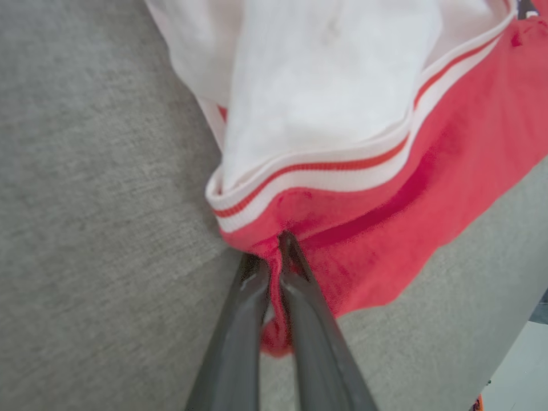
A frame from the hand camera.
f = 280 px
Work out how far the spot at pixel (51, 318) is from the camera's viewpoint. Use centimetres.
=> 7.2cm.
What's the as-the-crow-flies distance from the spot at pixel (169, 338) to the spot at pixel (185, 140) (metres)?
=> 0.058m.
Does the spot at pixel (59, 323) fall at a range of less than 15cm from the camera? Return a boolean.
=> True
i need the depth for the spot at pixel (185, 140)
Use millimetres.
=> 84mm.
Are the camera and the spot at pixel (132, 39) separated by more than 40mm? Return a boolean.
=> True
